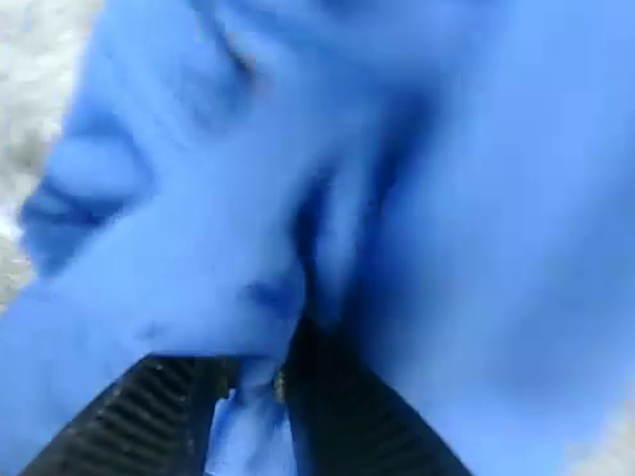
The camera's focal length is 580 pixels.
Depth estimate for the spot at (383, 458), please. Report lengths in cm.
Around 9.2 centimeters.
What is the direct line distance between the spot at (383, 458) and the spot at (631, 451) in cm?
Around 12.5 centimeters.
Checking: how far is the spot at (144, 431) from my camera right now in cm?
Around 9.3 centimeters.
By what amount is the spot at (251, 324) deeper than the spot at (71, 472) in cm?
Around 4.3 centimeters.
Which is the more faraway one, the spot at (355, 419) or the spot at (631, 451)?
The spot at (631, 451).
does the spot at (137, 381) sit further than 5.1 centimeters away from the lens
Yes.
